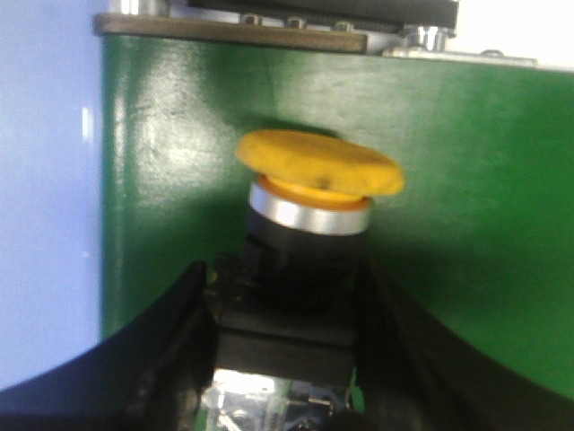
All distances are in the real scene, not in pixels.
The Euclidean distance from the spot at (57, 264) to the spot at (238, 247) measures 0.113 m.
The camera is separated from the spot at (238, 247) by 0.142 m.
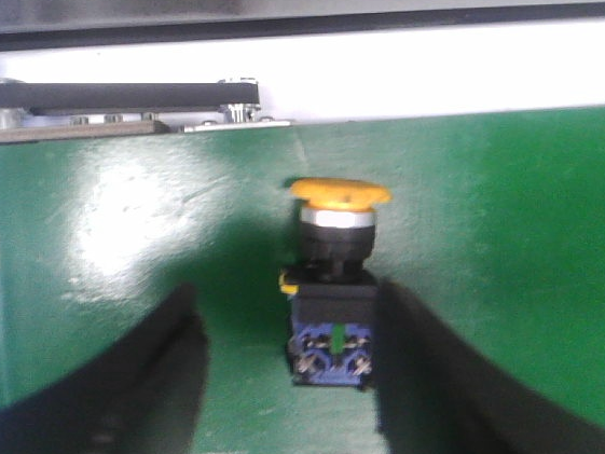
The Euclidean distance from the spot at (46, 229) to the spot at (560, 188) measures 0.211 m.
The camera is separated from the spot at (93, 220) by 0.212 m.
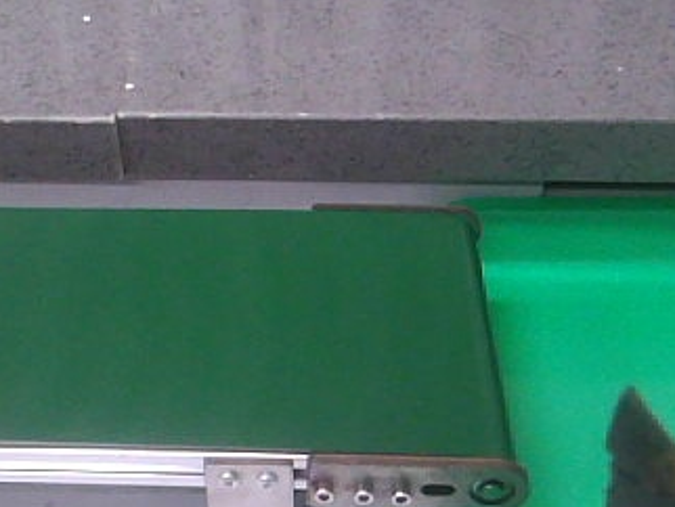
The Euclidean distance from the spot at (63, 407) to the spot at (353, 225) measures 0.165 m.
The camera is separated from the spot at (567, 93) by 0.543 m.
